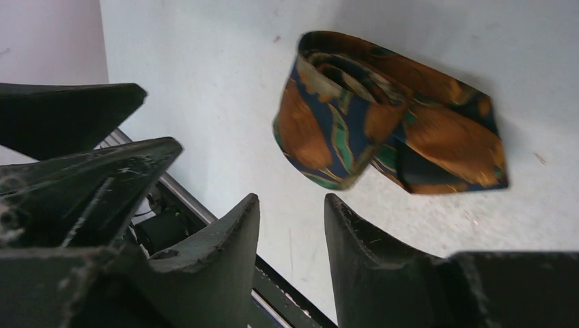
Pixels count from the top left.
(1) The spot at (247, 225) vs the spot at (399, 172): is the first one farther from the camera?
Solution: No
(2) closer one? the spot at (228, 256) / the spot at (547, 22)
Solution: The spot at (228, 256)
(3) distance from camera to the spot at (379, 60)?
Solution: 0.193 m
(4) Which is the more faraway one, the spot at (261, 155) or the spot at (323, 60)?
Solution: The spot at (261, 155)
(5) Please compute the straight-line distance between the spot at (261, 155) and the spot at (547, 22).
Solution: 0.233 m
